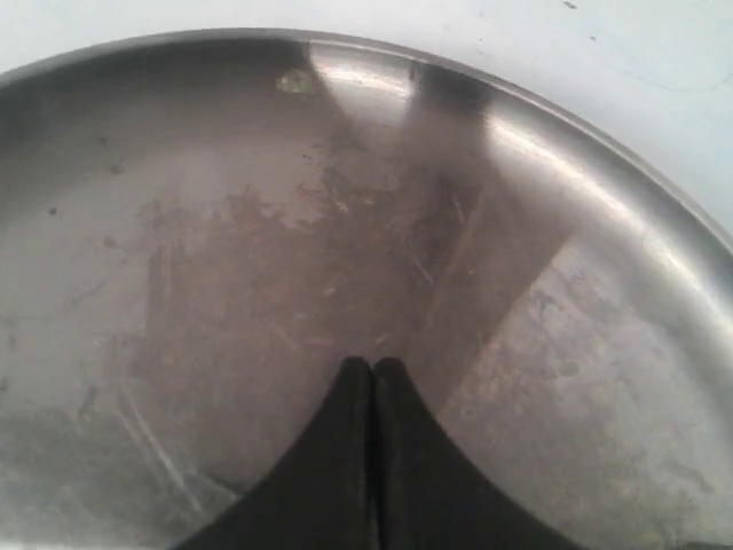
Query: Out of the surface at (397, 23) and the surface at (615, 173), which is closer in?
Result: the surface at (615, 173)
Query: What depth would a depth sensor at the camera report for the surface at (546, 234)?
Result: 156 mm
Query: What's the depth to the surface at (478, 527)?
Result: 62 mm
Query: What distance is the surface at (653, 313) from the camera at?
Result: 152 mm
